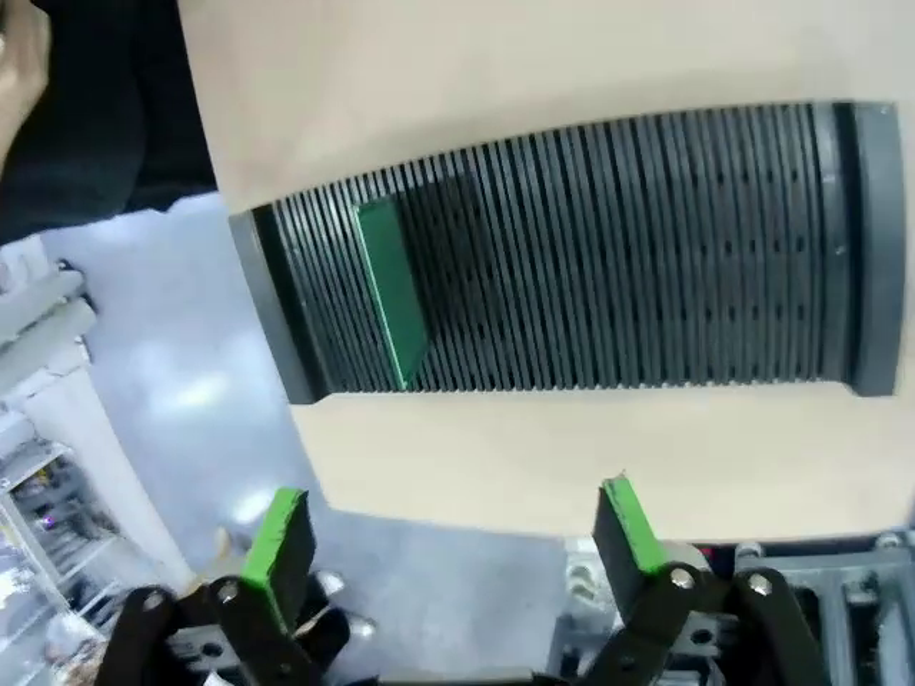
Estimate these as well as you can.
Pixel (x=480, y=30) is 0.0 in above the table.
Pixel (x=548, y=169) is 0.8 in above the table.
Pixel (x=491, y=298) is 0.7 in above the table.
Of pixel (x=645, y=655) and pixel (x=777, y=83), pixel (x=645, y=655) is higher.
